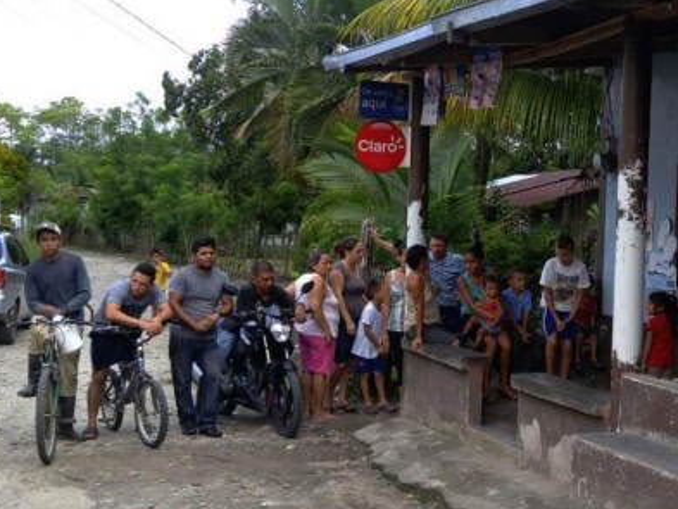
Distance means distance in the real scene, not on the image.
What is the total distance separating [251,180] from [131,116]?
2095 cm

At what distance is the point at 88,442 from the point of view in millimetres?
8017

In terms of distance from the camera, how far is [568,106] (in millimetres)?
10982

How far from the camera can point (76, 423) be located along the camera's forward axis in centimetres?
877

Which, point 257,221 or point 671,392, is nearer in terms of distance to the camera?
point 671,392

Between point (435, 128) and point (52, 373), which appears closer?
point (52, 373)

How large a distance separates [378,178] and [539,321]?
9.14 ft

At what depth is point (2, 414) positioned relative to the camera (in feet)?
29.7

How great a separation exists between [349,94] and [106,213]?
2539 centimetres

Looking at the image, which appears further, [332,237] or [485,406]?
[332,237]

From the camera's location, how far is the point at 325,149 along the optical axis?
43.5 feet

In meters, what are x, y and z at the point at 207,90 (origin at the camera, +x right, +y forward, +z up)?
(-4.48, 34.12, 5.60)

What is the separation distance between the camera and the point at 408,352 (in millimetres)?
8668

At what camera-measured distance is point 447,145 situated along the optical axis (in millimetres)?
12180

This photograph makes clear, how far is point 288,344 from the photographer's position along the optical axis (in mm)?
8554

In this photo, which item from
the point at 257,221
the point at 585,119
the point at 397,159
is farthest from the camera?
the point at 257,221

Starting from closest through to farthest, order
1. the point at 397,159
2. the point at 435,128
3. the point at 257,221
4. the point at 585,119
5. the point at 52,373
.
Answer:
1. the point at 52,373
2. the point at 397,159
3. the point at 585,119
4. the point at 435,128
5. the point at 257,221

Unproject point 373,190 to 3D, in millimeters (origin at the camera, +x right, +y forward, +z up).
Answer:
(420, 12157, 777)

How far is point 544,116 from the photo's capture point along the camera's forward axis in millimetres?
11100

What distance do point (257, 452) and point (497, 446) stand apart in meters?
1.92

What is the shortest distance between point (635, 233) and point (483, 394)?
253cm

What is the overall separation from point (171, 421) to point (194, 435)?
630 mm

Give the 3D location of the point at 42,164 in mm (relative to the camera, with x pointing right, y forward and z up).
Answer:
(-21766, 73324, 6581)
